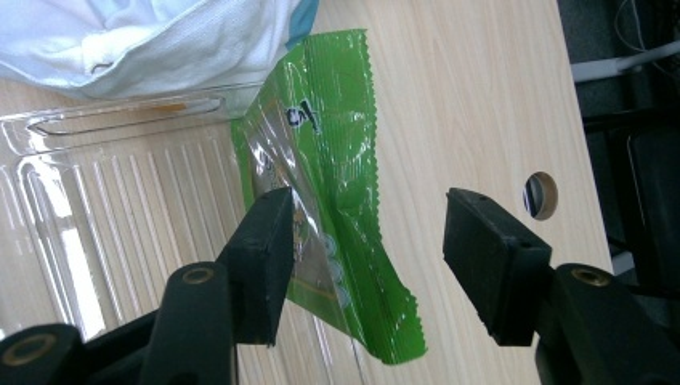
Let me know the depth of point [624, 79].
133.1 cm or so.
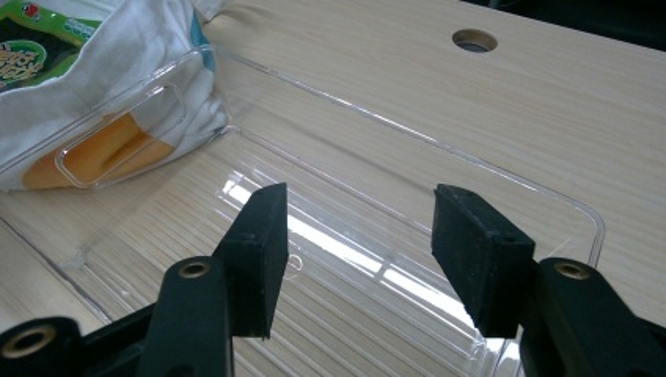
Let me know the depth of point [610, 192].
25.5 cm or so.
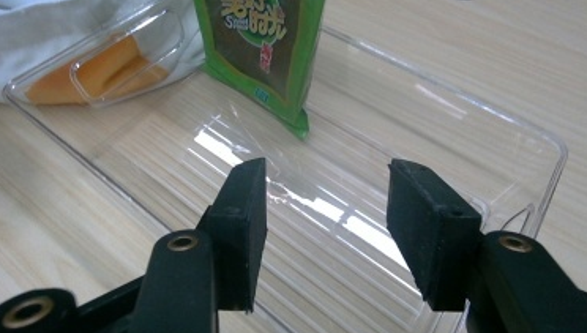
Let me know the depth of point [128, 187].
24.2 cm or so.
